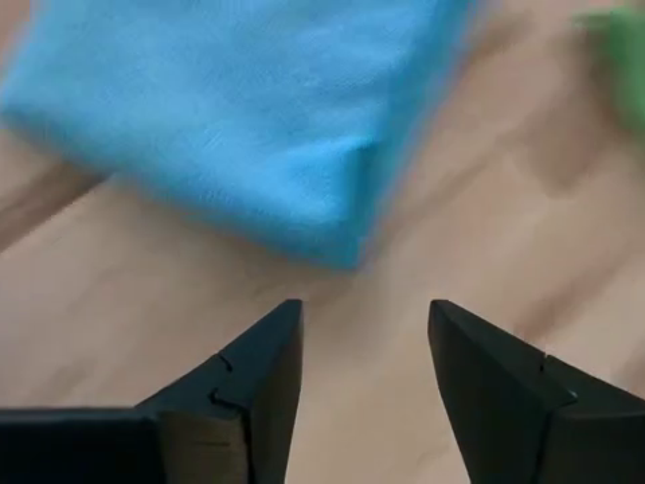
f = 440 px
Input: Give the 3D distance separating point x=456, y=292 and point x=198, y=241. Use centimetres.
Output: 11.6
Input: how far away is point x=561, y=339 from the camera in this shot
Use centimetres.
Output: 20.6
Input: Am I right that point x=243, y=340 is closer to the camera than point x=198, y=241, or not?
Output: Yes.
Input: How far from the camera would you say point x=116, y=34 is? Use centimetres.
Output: 17.7
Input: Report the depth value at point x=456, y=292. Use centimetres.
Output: 19.8
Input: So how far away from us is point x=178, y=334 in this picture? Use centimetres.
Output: 17.6
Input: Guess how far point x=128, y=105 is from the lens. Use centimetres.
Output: 17.6
